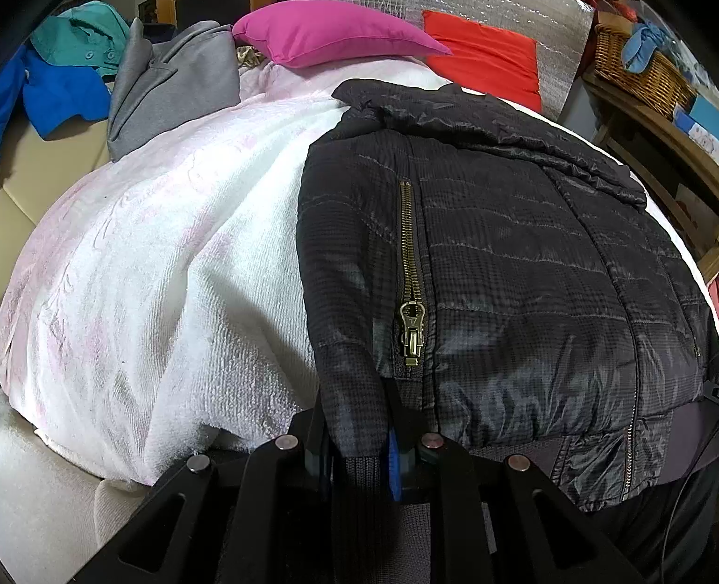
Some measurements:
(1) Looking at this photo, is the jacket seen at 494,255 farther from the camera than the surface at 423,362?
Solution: yes
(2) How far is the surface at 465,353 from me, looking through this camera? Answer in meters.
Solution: It's 0.122 meters away.
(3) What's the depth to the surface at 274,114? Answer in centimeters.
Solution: Close to 33.5 centimeters.
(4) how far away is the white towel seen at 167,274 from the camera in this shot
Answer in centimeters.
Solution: Depth: 14.9 centimeters.
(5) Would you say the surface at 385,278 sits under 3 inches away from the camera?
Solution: no
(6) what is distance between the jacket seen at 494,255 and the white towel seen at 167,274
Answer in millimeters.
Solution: Around 201 millimeters.
